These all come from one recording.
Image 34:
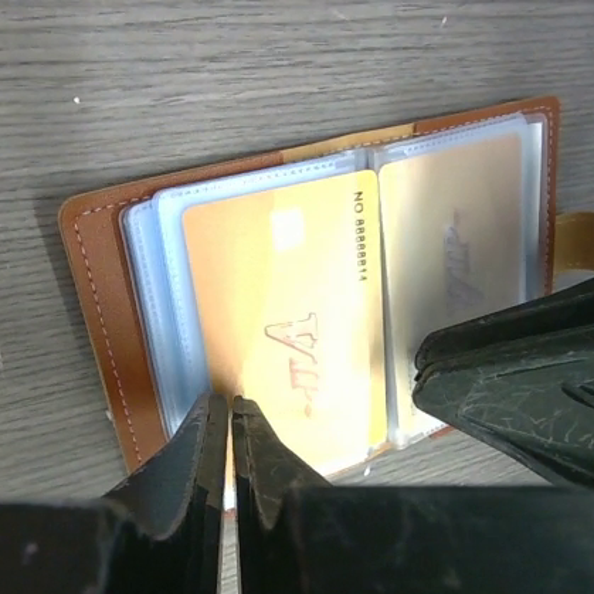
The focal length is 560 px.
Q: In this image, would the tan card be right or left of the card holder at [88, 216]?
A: Right
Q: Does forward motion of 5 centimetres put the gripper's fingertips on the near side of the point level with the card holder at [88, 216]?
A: No
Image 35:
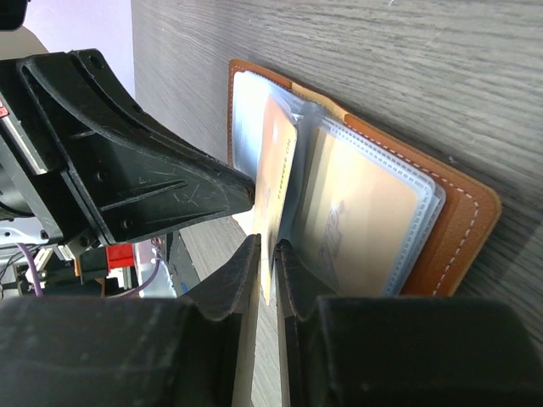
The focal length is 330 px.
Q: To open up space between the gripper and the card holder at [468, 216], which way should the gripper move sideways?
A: Left
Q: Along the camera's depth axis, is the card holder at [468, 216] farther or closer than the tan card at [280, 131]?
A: Closer
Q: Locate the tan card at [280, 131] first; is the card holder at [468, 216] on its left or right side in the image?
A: Right
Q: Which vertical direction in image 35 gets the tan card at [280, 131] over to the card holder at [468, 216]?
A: Down
